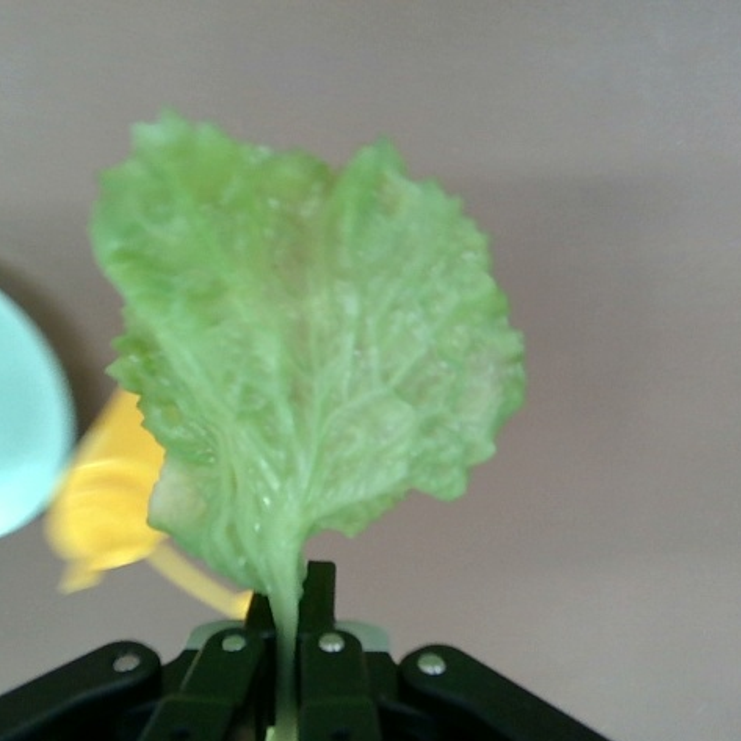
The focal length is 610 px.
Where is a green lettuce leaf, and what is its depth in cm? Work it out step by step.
Location: (317, 345)
Edge pixels: (120, 381), (495, 285)
Apparent size = √((495 − 120)² + (381 − 285)²) = 387 px
Real size ≈ 9.5 cm
Depth = focal length × real size / apparent size = 610 × 9.5 / 387 = 15.0 cm
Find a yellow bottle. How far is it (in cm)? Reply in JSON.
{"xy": [97, 531], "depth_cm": 23.3}
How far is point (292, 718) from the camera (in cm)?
12.7
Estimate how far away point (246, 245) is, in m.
0.132
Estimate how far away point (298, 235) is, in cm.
13.4
